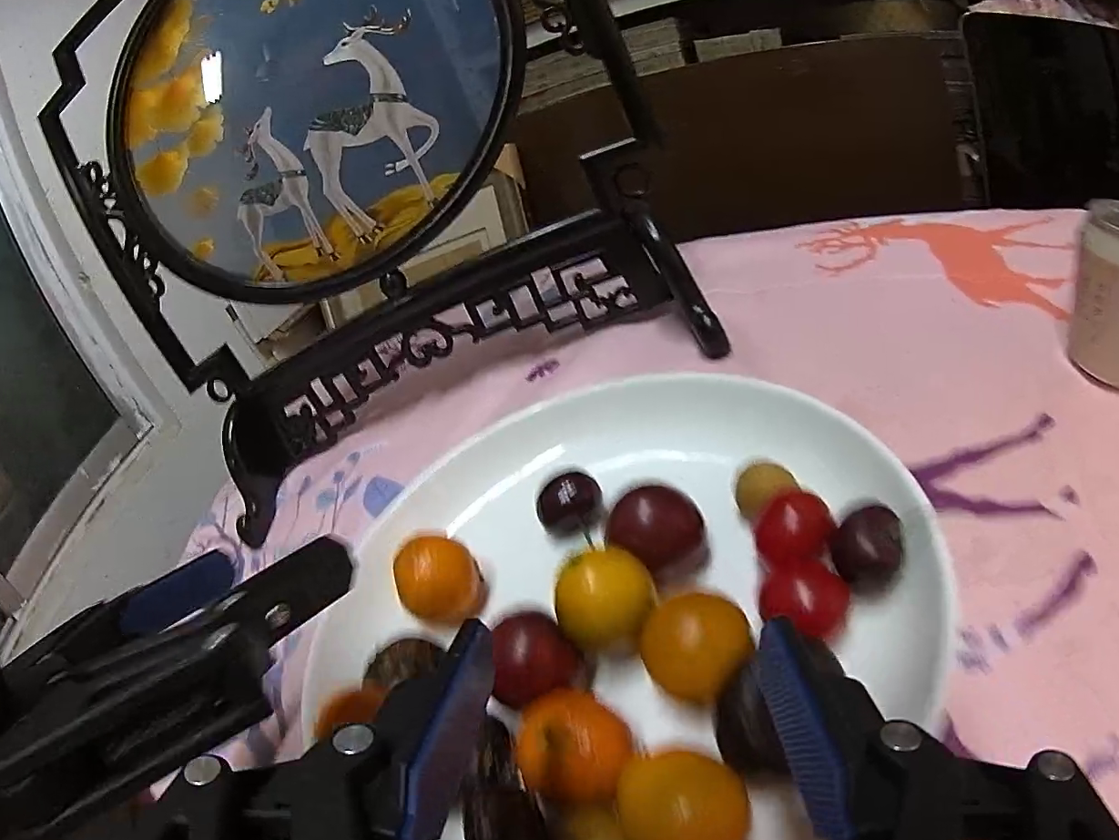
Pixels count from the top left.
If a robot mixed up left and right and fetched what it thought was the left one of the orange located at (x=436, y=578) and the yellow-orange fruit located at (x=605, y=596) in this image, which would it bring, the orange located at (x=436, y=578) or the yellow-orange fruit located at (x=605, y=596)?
the yellow-orange fruit
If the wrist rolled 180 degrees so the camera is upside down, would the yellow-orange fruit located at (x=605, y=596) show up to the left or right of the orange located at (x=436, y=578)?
left
